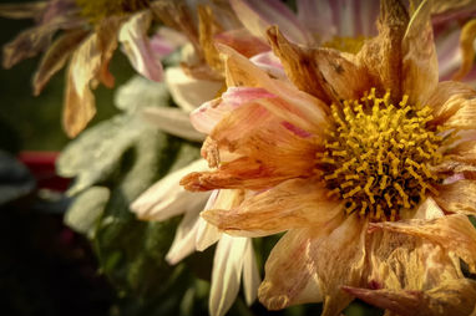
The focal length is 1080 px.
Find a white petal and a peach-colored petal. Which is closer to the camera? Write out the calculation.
White petal: pixel (226, 275), depth ≈ 17.0 cm
Peach-colored petal: pixel (278, 209), depth ≈ 14.9 cm
Comparison: 14.9 < 17.0
Closer: peach-colored petal
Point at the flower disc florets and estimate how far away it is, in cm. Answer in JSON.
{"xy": [379, 156], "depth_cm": 15.7}
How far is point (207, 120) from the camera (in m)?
0.150
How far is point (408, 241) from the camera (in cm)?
14.9
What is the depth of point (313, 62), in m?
0.155
